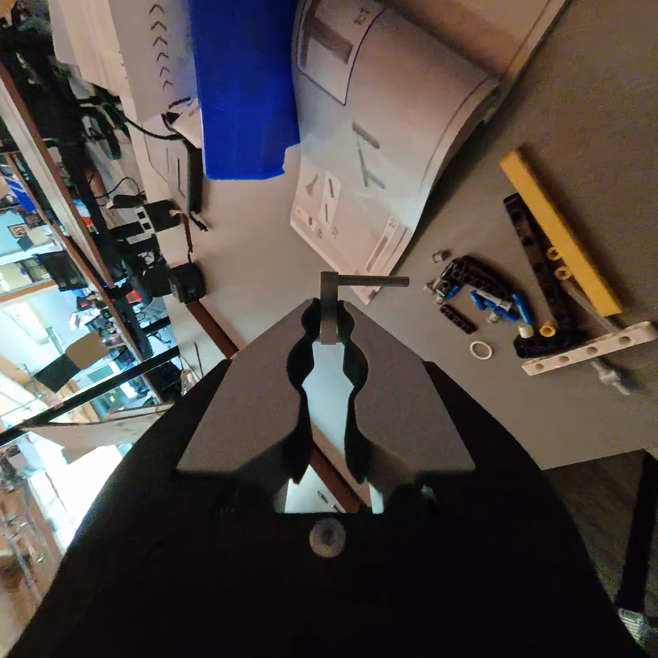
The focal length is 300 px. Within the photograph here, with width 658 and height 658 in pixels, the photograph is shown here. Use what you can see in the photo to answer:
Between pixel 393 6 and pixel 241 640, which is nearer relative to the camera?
pixel 241 640

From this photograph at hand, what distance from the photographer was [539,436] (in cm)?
23.4

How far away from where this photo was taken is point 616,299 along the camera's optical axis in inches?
6.17

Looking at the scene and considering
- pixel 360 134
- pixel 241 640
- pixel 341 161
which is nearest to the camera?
pixel 241 640

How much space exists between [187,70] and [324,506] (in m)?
0.756

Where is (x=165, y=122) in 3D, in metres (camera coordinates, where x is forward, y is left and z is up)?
(0.389, 0.206, 0.262)

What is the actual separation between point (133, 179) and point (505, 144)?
3.697 m

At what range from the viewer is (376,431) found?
7.2cm

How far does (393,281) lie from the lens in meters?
0.134

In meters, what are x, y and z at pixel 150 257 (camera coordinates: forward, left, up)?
(3.025, 1.753, 0.705)

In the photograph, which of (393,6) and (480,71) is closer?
(480,71)

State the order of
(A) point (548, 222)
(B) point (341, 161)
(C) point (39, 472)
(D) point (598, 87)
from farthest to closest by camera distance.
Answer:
1. (C) point (39, 472)
2. (B) point (341, 161)
3. (A) point (548, 222)
4. (D) point (598, 87)

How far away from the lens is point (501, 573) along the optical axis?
0.150ft

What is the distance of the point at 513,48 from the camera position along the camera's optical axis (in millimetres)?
142

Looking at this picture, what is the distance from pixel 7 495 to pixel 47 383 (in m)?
4.525

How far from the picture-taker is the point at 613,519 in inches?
39.42

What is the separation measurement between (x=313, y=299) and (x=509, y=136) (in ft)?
0.458

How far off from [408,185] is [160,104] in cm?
14.6

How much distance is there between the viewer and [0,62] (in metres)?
1.080

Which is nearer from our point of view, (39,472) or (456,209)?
(456,209)

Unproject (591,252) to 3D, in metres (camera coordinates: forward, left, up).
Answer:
(0.159, -0.140, 0.041)

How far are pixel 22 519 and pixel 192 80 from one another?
7.155 m

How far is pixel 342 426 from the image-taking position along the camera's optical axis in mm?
489
